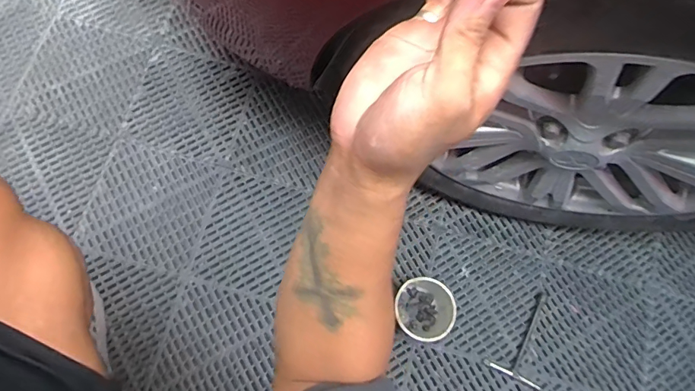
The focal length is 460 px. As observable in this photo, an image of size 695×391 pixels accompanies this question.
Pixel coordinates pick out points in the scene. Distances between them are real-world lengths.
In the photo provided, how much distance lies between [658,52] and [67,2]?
99.0 cm

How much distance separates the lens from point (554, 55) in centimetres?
39.1

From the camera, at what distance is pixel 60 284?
430 millimetres

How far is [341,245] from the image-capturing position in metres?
0.316

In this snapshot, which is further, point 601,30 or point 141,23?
point 141,23

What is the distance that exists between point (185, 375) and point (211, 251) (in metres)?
0.207

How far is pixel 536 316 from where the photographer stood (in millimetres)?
819

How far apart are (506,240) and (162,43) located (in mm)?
749

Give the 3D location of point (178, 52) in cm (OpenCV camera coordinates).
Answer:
(-32.5, -27.4, 87.8)

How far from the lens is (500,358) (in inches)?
31.70

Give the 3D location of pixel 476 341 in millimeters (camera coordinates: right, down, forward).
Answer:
(226, 257, 803)

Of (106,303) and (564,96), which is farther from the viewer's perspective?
(106,303)

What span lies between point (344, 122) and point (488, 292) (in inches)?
24.77

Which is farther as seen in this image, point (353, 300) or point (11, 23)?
point (11, 23)

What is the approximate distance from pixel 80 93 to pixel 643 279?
3.634 feet

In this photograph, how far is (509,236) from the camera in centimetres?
83.8

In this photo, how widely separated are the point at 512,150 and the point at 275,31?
449mm

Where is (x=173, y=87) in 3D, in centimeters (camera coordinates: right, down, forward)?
(-32.7, -20.4, 86.2)

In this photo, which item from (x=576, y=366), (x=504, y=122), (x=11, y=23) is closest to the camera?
(x=504, y=122)

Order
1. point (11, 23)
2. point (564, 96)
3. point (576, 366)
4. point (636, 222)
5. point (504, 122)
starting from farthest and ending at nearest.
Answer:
point (11, 23), point (576, 366), point (636, 222), point (504, 122), point (564, 96)

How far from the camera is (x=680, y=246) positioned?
2.827 feet

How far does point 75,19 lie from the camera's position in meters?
0.884

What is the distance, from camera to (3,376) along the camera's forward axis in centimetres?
39.9
